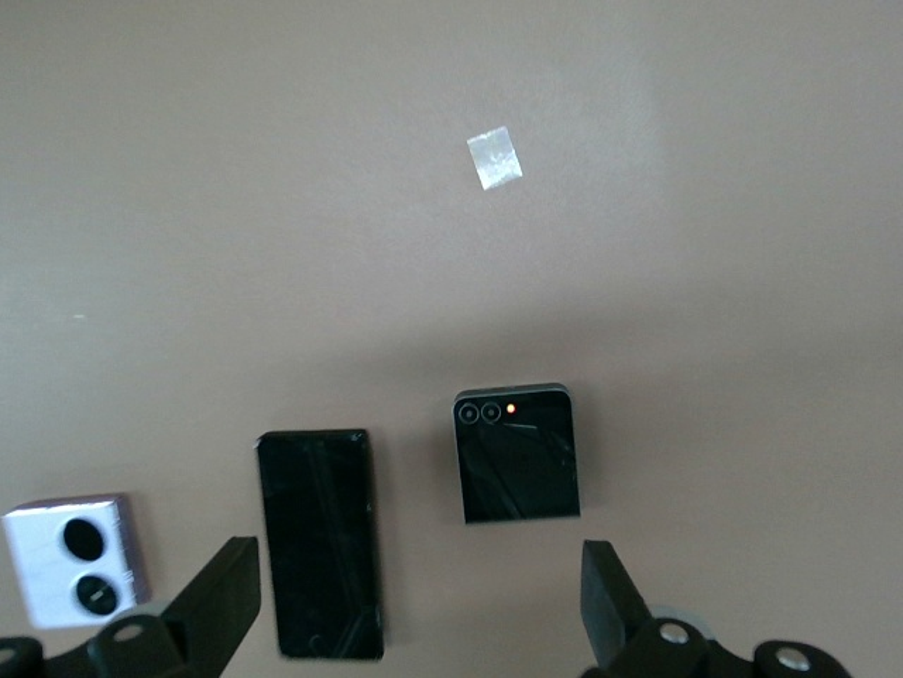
Left or right of the claw is the lavender phone at <75, 561>? Answer: Aligning the TCP with the lavender phone at <75, 561> requires a shift to the left.
What advance is still needed to bring the fingertips level with the longer black phone at <322, 544>, in inches? Round it. Answer: The along-axis distance from the fingertips to the longer black phone at <322, 544> works out to 7 inches.
How far to the side of the end effector does the longer black phone at <322, 544> lie, in inches? Round it. Answer: The left/right gap between the gripper fingers and the longer black phone at <322, 544> measures 3 inches left.
Tell me the along-axis distance from the gripper's tips to the lavender phone at <75, 561>. In inches, please. Round it. Answer: In the pointing direction, the distance still to close between the jaws and the lavender phone at <75, 561> is 7 inches.
